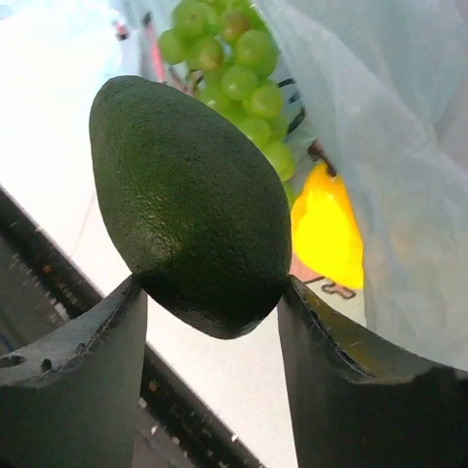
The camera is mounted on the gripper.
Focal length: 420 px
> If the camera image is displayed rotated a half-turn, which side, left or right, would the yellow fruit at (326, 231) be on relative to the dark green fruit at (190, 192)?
Left.
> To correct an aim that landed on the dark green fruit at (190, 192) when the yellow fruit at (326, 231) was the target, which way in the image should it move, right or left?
Right.
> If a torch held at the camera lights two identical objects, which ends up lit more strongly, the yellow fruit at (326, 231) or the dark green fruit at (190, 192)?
The dark green fruit.
